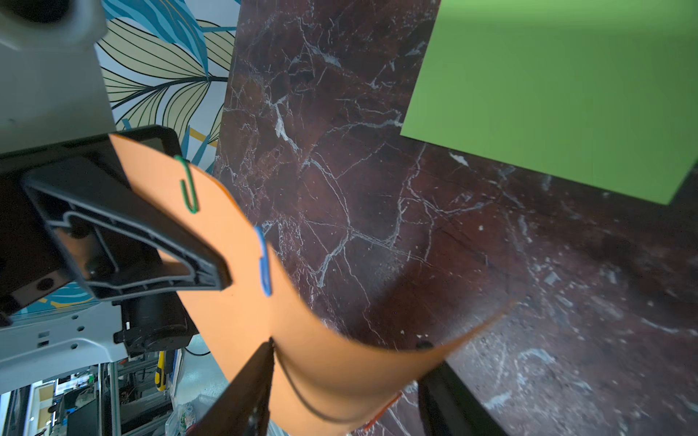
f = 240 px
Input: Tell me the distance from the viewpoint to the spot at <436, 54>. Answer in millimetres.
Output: The camera is separated from the spot at <436, 54> by 185 mm.
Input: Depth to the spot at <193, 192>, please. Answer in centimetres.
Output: The spot at <193, 192> appears at a camera distance of 8.7 cm.
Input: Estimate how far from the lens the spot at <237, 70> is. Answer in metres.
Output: The camera sees the spot at <237, 70> at a depth of 0.435 m.
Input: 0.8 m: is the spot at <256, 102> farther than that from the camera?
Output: no
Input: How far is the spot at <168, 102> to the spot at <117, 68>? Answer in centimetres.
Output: The Euclidean distance from the spot at <168, 102> to the spot at <117, 68> measures 8.4 cm.
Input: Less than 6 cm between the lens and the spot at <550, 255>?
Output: no
